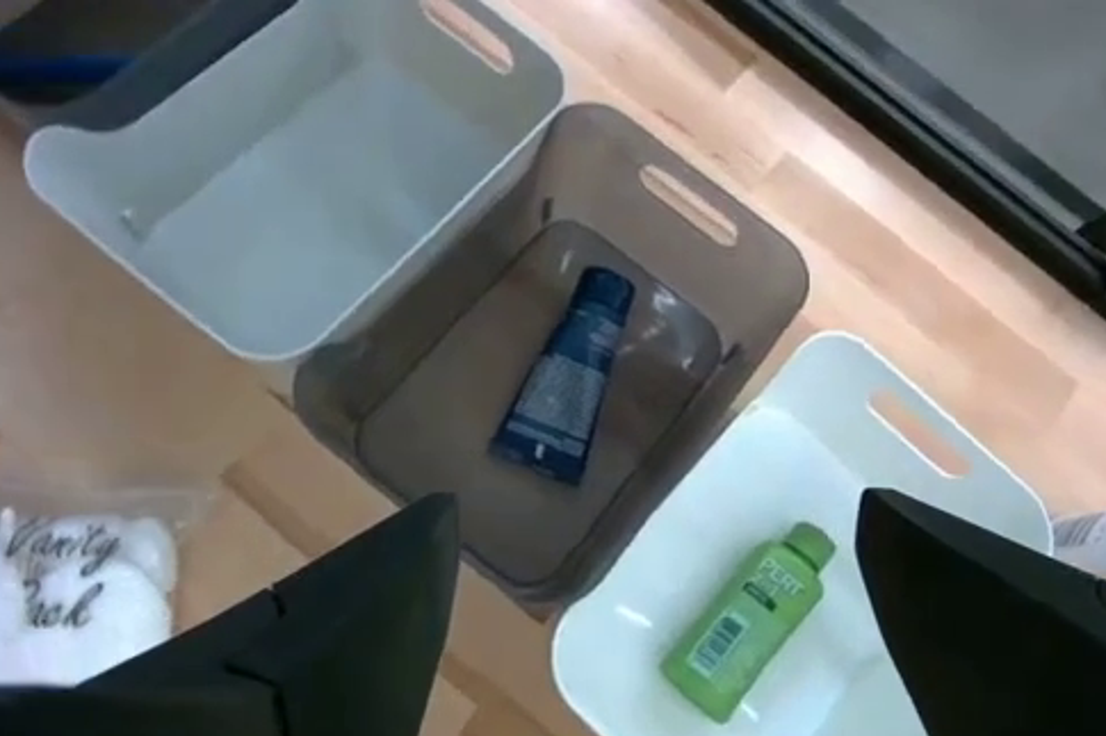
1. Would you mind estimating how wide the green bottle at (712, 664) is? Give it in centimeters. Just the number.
3.5
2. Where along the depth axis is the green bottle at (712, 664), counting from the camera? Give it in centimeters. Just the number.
32.1
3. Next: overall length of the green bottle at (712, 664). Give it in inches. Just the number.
3.9
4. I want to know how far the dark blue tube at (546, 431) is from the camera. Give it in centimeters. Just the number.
35.6
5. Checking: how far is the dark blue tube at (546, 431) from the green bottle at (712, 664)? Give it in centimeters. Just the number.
12.9
